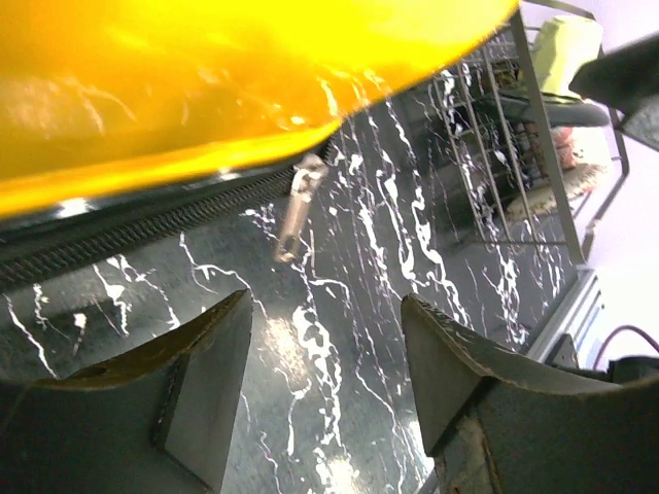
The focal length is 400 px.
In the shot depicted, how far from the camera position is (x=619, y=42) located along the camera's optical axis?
1.964ft

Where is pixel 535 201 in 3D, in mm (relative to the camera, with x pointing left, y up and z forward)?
(-222, 54, 432)

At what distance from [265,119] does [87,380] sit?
0.066 m

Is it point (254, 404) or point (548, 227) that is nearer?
point (254, 404)

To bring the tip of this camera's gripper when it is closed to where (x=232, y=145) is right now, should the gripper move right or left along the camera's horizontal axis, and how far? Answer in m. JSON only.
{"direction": "left", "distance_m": 0.024}

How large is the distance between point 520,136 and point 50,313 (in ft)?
1.822

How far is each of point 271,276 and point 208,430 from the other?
0.181m

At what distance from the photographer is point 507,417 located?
6.2 centimetres

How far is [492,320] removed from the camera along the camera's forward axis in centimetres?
47.4

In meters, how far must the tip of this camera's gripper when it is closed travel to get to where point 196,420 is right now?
0.068

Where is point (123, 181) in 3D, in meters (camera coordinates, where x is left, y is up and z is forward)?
(0.047, 0.015, 0.089)

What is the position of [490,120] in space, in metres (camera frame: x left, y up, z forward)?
(-0.196, 0.159, 0.489)

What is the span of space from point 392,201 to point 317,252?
0.350 ft

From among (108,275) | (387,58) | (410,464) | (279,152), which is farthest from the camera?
(410,464)

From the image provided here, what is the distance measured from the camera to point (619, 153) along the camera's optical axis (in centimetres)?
64.0

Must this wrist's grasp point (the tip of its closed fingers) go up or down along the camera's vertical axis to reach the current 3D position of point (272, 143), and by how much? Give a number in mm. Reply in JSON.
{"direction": "up", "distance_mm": 50}

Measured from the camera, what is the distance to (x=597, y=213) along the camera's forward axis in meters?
0.506

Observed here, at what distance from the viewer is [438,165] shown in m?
0.432

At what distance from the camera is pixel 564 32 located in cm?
48.9

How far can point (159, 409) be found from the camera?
2.77 inches

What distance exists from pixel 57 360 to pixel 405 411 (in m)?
0.270

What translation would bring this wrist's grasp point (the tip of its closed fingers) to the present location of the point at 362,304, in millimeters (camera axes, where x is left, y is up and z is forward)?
(-28, -25, 184)

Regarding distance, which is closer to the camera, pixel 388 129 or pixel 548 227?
pixel 388 129

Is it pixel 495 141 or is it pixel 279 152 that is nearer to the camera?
pixel 279 152

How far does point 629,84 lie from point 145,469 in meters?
0.250

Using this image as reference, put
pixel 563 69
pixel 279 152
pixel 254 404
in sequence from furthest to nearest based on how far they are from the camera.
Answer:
pixel 563 69 > pixel 254 404 > pixel 279 152

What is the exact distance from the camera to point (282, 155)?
0.403 ft
